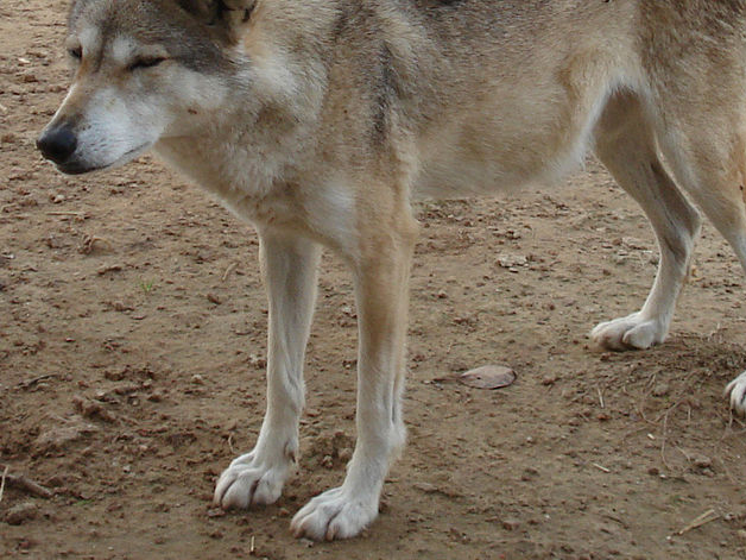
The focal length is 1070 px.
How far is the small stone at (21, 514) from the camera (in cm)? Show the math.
Opposite edges: (4, 519), (38, 506)
True size ≈ 11.9 cm
Apparent size = √((38 − 4)² + (519 − 506)²) = 36 px
Depth = focal length × true size / apparent size = 1070 × 11.9 / 36 = 353.7 cm
